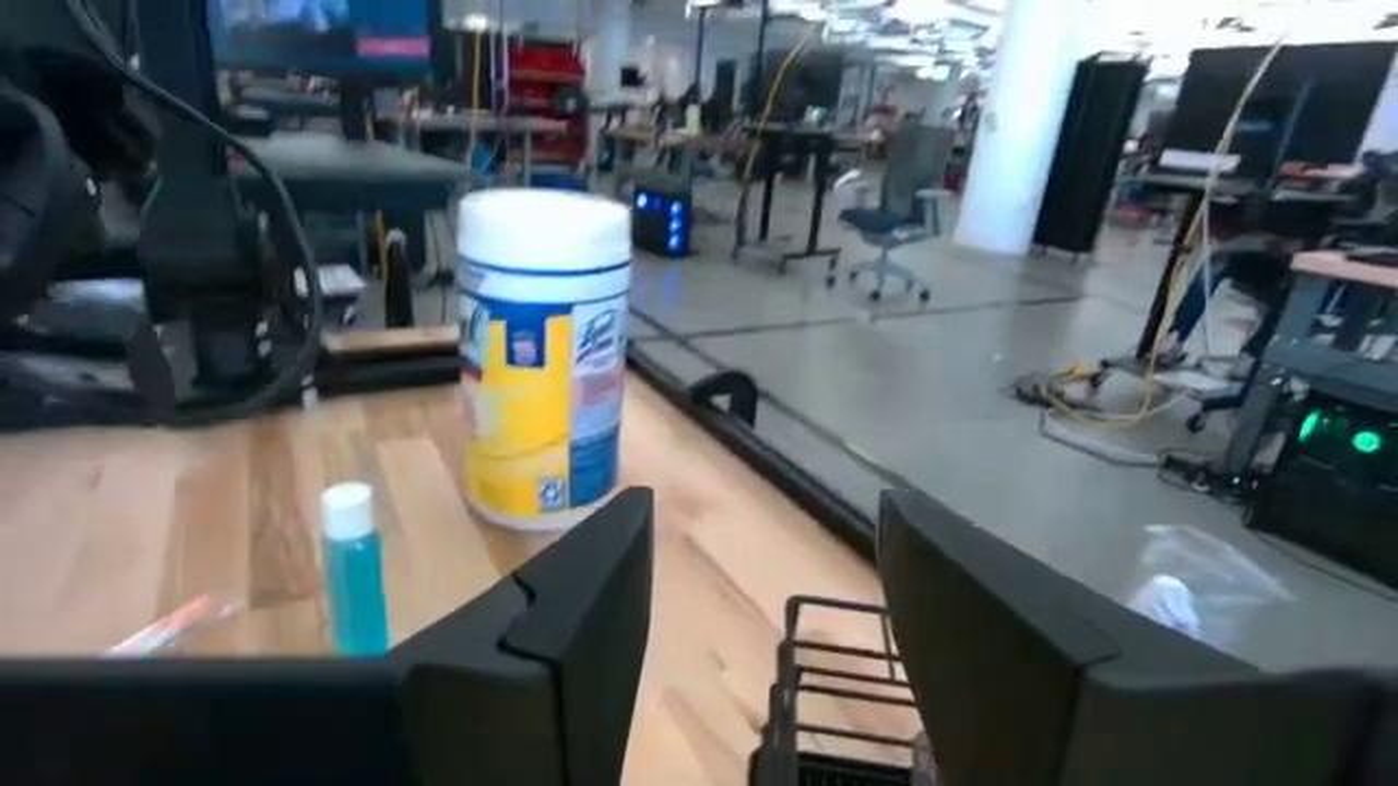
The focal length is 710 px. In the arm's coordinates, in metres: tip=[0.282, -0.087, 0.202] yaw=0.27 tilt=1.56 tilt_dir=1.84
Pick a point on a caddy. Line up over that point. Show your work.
Caddy: pixel (848, 739)
Spot straight below the gripper: below the image
Error right in the image ≈ 0.079 m
Error up in the image ≈ 0.167 m
Image right, in the arm's axes = (cos(yaw), sin(yaw)) = (cos(0.27), sin(0.27)) = (0.964, 0.267)
Image up, in the arm's axes = (-sin(yaw), cos(yaw)) = (-0.267, 0.964)
Move = error right × image right + error up × image up = 0.079 × (0.964, 0.267) + 0.167 × (-0.267, 0.964) = (0.032, 0.182) m
New position = tip + move = (0.282, -0.087) + (0.032, 0.182) = (0.314, 0.095) m
Length of the move = √(0.032² + 0.182²) = 0.185 m
Lined up before the move (within 0.02 m)? 0.185 ≥ 0.02, so no
